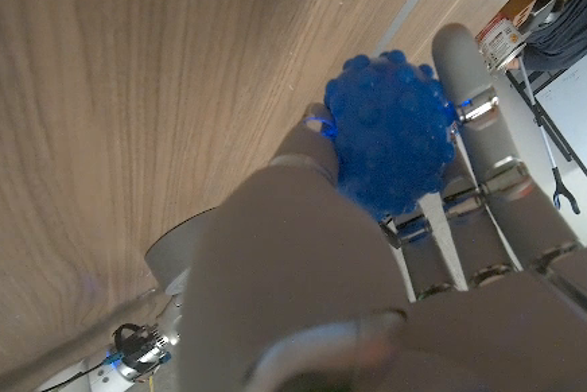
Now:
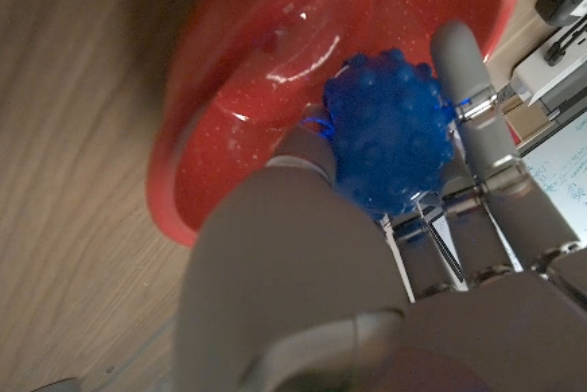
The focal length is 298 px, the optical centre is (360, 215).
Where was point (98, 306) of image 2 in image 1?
[259, 104]
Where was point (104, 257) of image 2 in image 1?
[268, 16]
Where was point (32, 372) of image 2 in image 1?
[217, 180]
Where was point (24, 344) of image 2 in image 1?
[214, 133]
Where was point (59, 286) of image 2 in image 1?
[237, 51]
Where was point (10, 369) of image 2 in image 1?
[205, 166]
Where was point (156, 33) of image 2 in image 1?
out of view
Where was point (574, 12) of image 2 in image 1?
out of view
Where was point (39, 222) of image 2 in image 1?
out of view
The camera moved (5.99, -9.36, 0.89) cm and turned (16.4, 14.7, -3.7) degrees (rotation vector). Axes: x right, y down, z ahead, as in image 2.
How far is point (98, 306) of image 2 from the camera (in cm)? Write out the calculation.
Same point in image 1: (259, 104)
Lens distortion: small, but non-square pixels can throw off triangulation
Depth ≈ 24.7 cm
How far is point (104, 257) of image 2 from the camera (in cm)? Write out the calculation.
Same point in image 1: (268, 16)
Lens distortion: small, but non-square pixels can throw off triangulation
Depth ≈ 19.4 cm
